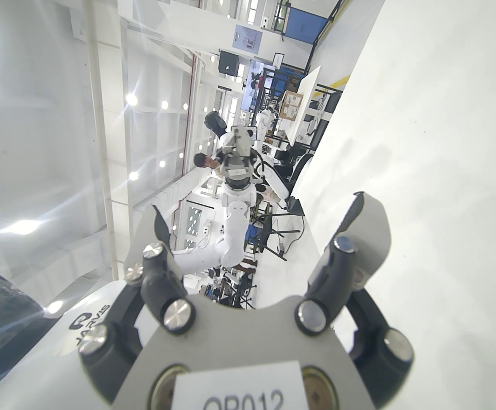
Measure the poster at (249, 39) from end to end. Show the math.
Actual size ≈ 60.3 cm
Endpoints: (234, 35), (260, 42)
Size in the image = √((260 − 234)² + (42 − 35)²) = 27 px
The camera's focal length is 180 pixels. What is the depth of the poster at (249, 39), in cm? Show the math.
Distance from the camera = focal length × actual size ÷ size in the image = 180 × 60.3 ÷ 27 = 402.0 cm
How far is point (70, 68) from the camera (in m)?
2.695
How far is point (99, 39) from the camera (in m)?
2.833
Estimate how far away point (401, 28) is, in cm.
33.9
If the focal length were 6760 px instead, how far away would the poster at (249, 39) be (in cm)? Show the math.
Distance from the camera = focal length × actual size ÷ size in the image = 6760 × 60.3 ÷ 27 = 15097.3 cm
